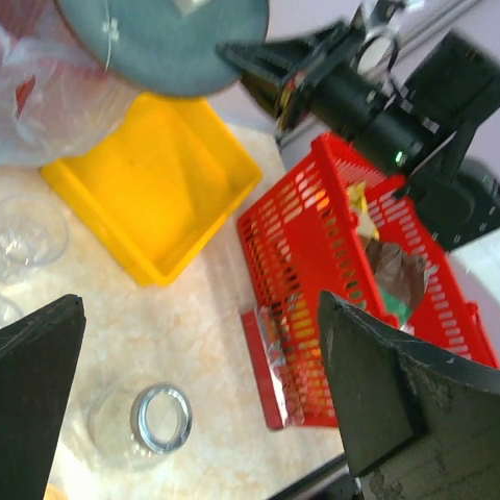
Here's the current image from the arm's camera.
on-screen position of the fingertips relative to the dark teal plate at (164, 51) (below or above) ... below
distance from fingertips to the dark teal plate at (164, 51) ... 299mm
